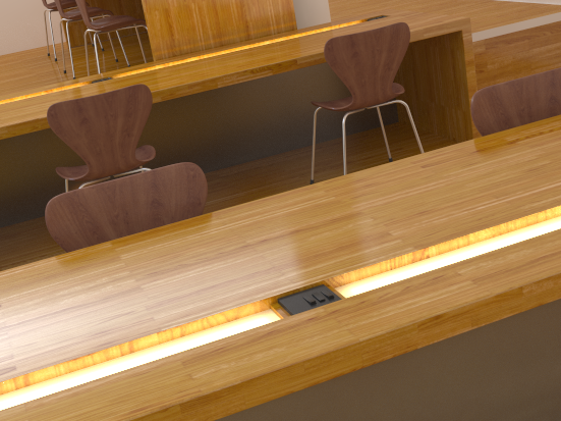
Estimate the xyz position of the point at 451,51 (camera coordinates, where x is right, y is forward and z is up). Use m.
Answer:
(0.80, 4.19, 0.74)

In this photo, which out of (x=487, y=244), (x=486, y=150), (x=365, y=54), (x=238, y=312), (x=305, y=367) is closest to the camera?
(x=305, y=367)

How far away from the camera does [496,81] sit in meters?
5.09

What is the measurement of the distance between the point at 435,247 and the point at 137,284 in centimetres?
57

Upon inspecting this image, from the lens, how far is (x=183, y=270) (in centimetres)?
176

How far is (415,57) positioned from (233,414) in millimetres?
3423

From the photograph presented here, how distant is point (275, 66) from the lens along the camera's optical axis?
148 inches

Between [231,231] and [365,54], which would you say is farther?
[365,54]

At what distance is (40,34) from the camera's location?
25.0ft

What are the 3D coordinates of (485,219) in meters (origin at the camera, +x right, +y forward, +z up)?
(0.40, 1.76, -0.02)

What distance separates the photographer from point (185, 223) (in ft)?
6.63

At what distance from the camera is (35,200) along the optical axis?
427 cm

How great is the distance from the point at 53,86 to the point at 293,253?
8.82ft

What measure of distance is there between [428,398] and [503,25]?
3.91 m

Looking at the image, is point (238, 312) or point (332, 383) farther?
point (238, 312)

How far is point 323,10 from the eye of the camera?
16.8 ft

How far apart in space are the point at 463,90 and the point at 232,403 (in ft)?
10.2

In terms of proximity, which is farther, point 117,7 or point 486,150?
point 117,7

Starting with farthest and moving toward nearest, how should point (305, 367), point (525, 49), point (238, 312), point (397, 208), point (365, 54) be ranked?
point (525, 49) > point (365, 54) > point (397, 208) > point (238, 312) > point (305, 367)

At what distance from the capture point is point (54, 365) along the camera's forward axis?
147cm

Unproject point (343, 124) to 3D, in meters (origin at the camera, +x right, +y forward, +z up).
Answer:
(0.26, 3.71, 0.35)

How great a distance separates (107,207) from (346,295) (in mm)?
757

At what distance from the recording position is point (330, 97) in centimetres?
470
